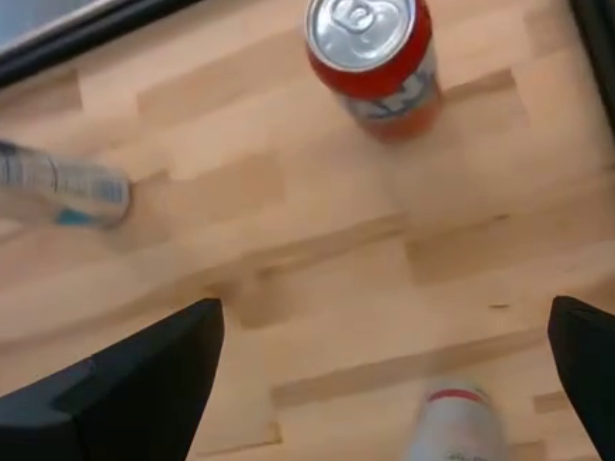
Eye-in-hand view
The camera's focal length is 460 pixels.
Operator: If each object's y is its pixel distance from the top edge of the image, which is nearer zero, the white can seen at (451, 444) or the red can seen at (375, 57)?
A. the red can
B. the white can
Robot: A
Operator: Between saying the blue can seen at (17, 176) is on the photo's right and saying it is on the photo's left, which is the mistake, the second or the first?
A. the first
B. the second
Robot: A
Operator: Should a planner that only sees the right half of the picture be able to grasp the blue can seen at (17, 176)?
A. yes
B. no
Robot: B
